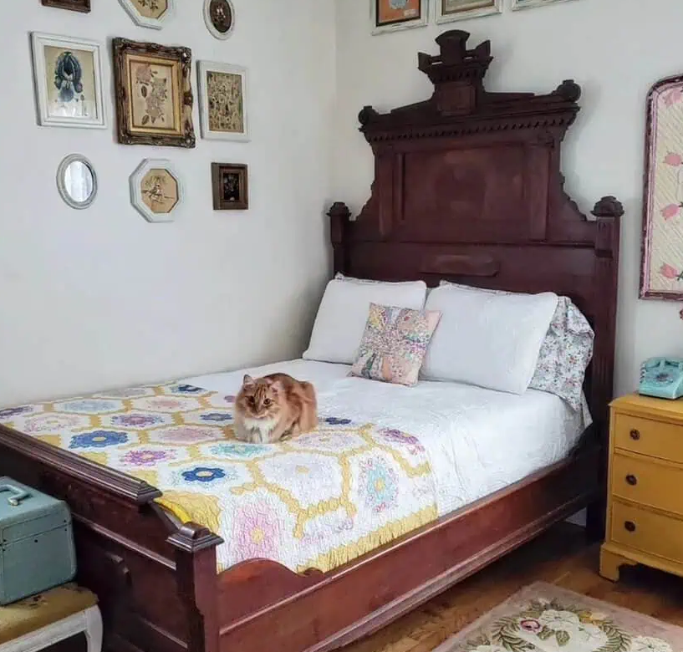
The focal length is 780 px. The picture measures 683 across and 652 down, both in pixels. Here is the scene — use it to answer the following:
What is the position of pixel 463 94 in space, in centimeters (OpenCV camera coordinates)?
(51, -96, 320)

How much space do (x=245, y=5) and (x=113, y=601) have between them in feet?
8.30

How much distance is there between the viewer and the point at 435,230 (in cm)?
343

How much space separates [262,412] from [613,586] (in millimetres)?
1449

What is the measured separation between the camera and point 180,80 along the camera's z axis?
3179mm

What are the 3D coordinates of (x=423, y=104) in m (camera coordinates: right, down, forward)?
(0.36, -0.97, 3.38)

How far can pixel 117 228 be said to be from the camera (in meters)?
3.04

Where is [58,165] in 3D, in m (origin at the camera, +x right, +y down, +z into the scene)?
(-1.03, -0.59, 2.85)

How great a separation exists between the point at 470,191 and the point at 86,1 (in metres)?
1.67

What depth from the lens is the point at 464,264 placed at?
333 centimetres

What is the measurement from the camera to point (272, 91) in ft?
11.6

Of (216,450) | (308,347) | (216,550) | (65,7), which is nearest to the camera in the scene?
(216,550)

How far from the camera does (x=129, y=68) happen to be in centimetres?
300

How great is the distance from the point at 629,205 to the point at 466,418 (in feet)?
3.55

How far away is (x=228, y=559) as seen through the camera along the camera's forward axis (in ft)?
5.92

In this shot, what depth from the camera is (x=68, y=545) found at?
2.05m

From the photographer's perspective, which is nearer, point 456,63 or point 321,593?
point 321,593

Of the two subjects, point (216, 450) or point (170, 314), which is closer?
point (216, 450)

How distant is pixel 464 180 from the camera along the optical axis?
3.31m

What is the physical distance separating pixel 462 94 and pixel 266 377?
158cm

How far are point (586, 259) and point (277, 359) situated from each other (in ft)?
4.89

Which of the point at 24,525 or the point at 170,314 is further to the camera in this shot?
the point at 170,314

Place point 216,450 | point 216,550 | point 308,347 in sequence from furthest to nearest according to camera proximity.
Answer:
1. point 308,347
2. point 216,450
3. point 216,550
